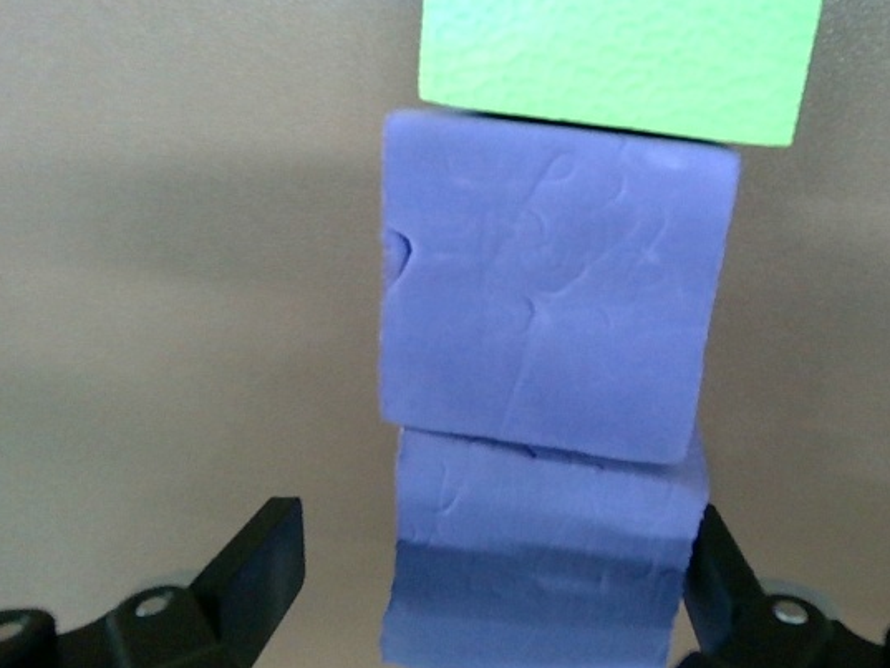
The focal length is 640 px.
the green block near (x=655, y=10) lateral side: Right
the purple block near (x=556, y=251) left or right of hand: Right
